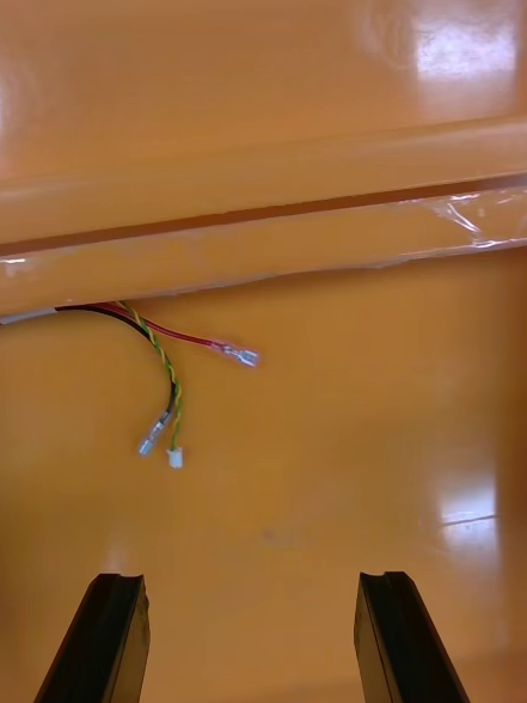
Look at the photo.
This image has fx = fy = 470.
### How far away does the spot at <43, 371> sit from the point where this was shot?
Somewhere near 19.4 cm.

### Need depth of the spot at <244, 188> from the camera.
12.2 cm or so.

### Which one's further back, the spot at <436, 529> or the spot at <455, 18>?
the spot at <436, 529>

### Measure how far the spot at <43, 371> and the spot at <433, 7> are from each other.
Looks like 20.4 cm.

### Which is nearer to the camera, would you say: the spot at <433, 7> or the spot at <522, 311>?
The spot at <433, 7>, by the look of it.

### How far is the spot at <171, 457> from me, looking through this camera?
Maybe 20.5 cm.

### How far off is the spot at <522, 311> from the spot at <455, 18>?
Best guess: 11.7 cm.

